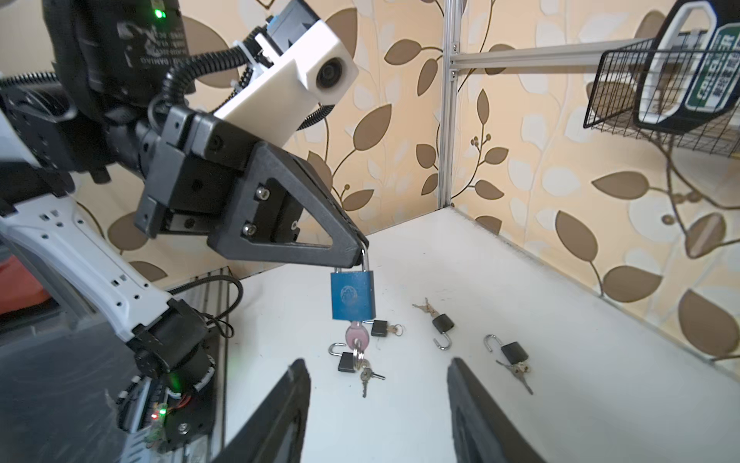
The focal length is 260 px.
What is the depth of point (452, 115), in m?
0.82
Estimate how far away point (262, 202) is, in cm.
14.7
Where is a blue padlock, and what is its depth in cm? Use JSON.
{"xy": [352, 294], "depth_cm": 14.1}
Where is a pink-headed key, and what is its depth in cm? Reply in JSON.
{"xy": [355, 337], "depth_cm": 14.2}
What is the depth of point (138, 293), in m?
0.36
